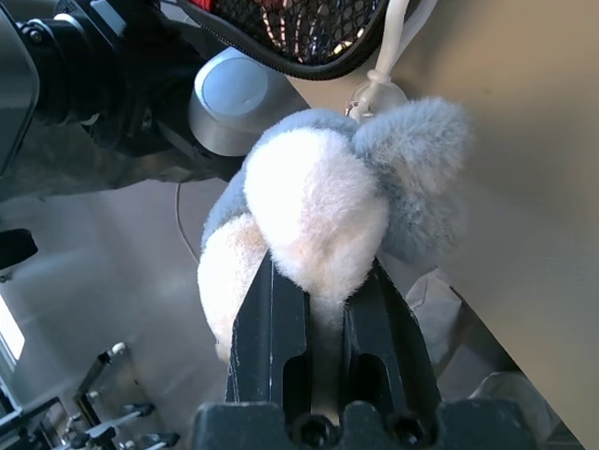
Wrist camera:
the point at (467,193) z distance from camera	14 centimeters.
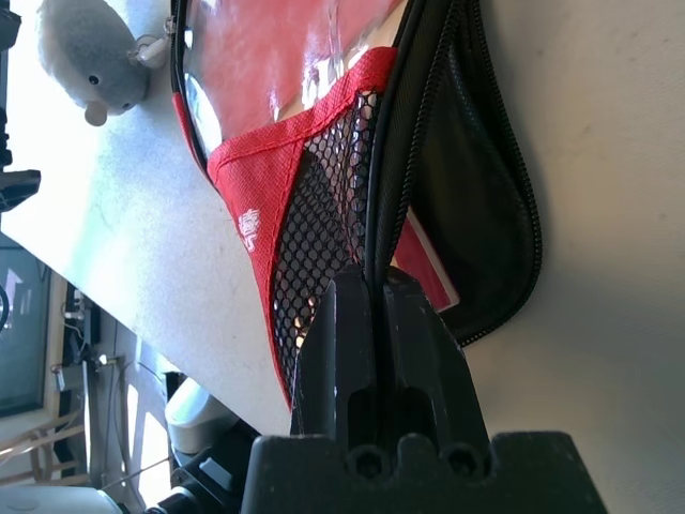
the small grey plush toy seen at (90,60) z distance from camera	30 centimeters.
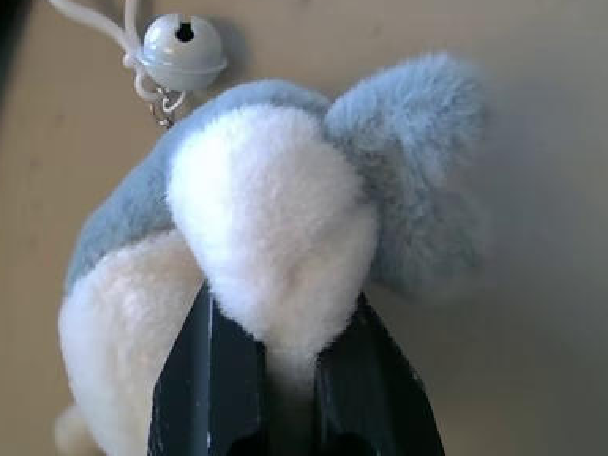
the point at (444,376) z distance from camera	14 centimeters.
